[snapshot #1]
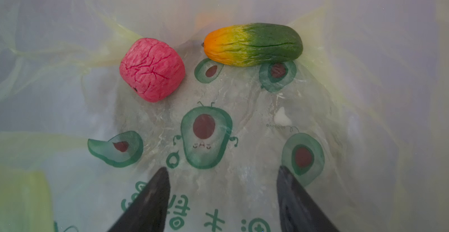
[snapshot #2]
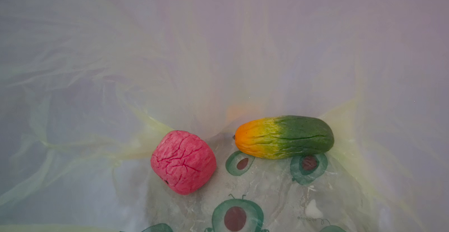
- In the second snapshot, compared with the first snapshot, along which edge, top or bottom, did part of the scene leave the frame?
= bottom
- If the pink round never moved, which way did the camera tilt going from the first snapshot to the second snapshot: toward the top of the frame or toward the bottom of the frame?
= toward the top of the frame
